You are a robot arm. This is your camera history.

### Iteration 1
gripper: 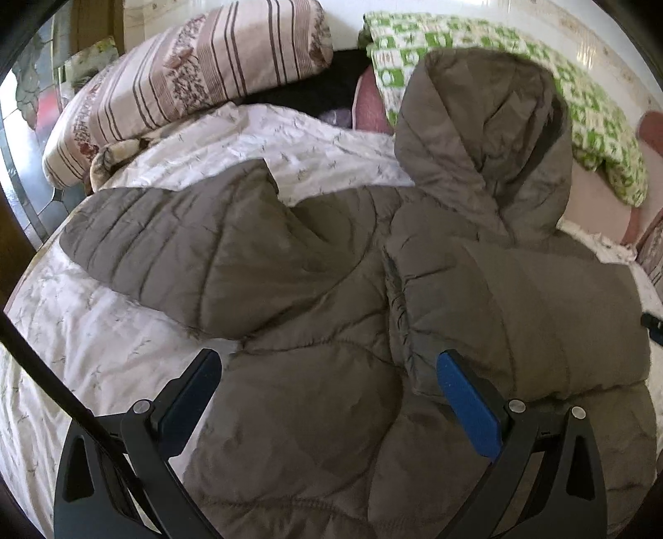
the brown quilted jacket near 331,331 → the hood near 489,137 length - 322mm.
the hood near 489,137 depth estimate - 254mm.
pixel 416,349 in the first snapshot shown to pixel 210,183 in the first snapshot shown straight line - 232mm.
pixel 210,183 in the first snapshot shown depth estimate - 222mm.

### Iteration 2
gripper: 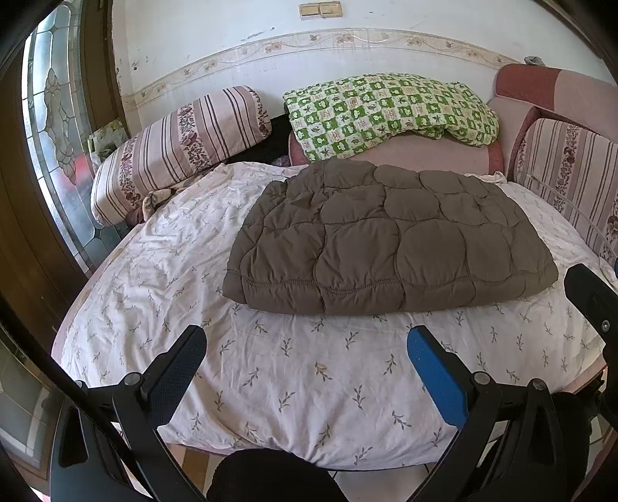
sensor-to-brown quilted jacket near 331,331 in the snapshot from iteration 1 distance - 156mm.
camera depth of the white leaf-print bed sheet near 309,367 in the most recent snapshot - 252mm.
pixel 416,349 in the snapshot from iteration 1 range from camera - 135mm.
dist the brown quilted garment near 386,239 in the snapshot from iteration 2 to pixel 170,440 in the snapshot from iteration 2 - 365mm.
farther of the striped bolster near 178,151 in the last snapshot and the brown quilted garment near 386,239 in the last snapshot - The striped bolster.
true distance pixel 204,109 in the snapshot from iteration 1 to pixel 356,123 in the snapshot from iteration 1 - 302mm.
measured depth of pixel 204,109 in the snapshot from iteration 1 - 377mm.
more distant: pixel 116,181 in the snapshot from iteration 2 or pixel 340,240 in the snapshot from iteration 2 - Pixel 116,181 in the snapshot from iteration 2.
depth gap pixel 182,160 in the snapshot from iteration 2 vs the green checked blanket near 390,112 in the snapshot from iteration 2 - 102mm.
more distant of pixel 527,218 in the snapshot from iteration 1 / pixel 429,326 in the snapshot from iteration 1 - Pixel 527,218 in the snapshot from iteration 1.
